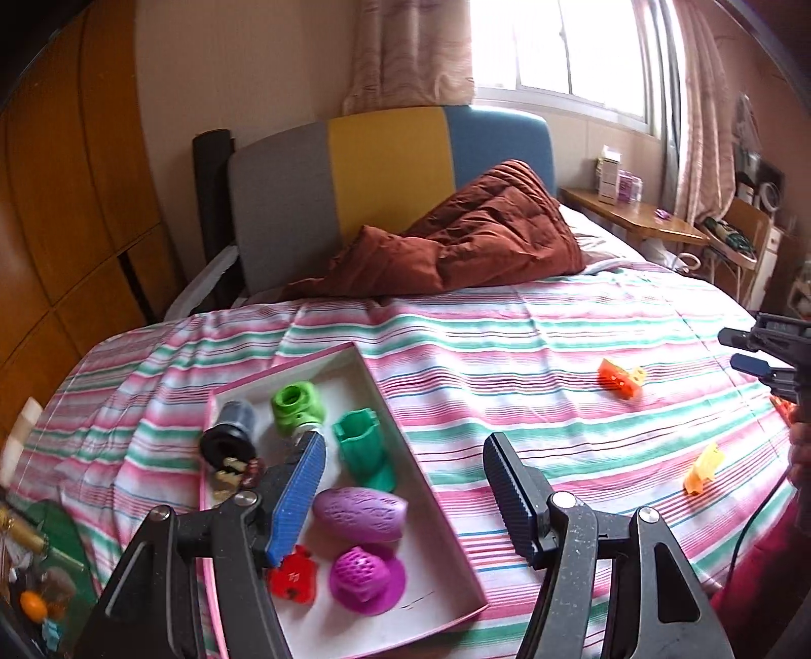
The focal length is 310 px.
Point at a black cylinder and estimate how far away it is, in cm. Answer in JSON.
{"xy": [231, 436], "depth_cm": 23.8}
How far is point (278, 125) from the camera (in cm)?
89.9
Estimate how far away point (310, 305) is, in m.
0.49
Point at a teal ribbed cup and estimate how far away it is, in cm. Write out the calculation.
Pixel: (363, 451)
Opposite edges: (340, 461), (386, 446)
Span in pixels = sqrt((386 - 340)^2 + (461 - 446)^2) = 48 px
True span ≈ 3.9 cm
Depth = focal length * true span / span in pixels = 310 * 3.9 / 48 = 25.2 cm
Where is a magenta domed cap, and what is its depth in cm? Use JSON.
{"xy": [368, 576], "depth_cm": 15.5}
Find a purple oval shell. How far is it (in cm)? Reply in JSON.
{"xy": [360, 515], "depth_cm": 20.0}
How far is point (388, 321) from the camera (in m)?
0.43
